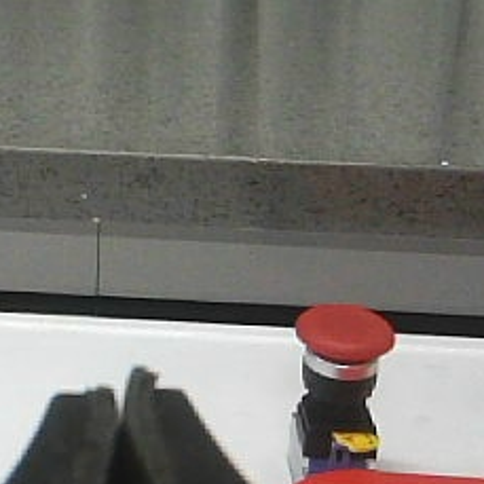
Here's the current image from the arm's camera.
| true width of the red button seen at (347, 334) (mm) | 38 |
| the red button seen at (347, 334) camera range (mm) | 404 |
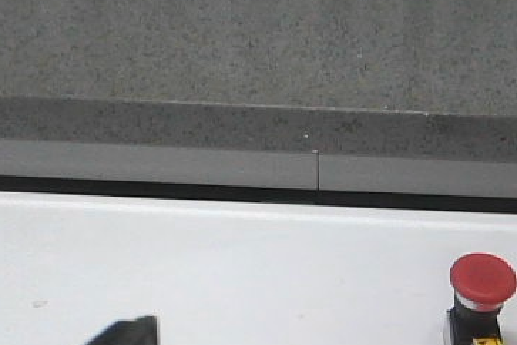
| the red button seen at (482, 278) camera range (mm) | 408 |
